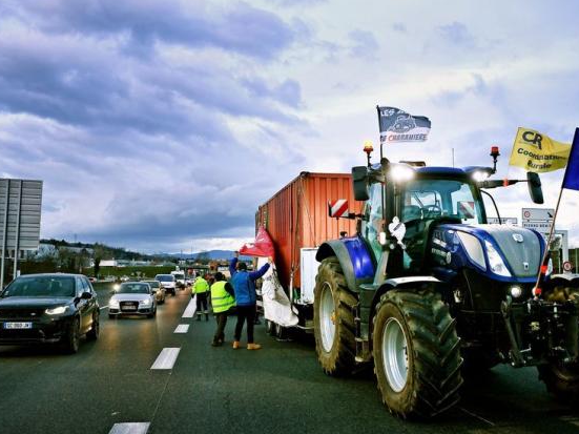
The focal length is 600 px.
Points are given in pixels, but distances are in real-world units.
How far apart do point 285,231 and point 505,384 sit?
7.00m

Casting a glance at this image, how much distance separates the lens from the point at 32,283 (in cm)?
1278

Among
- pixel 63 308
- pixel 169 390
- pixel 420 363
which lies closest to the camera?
pixel 420 363

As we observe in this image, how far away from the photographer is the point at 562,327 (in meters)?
5.70

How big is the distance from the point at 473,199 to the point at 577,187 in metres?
1.60

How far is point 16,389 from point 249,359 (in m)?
3.95

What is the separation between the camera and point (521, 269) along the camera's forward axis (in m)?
6.04

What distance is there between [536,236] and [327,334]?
380 cm

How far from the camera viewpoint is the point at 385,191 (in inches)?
290

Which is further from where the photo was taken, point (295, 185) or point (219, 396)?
point (295, 185)

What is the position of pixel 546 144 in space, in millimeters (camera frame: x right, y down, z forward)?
(4925, -1386, 11290)

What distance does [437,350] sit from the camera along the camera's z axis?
5419mm

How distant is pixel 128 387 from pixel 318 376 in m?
2.63

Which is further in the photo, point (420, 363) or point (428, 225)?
point (428, 225)

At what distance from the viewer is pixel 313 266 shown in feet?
38.2

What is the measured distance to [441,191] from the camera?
24.4 feet

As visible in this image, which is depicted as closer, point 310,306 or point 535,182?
point 535,182

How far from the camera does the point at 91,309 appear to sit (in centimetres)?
1354

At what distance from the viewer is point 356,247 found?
27.3 ft

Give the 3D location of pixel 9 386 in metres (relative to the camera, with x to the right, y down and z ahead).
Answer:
(-3.69, 2.24, 7.98)

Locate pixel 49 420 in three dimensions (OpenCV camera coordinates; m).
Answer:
(-2.39, 2.03, 6.01)

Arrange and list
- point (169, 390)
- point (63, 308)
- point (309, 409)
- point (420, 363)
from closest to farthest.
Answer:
point (420, 363) < point (309, 409) < point (169, 390) < point (63, 308)

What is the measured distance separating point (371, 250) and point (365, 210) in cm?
65
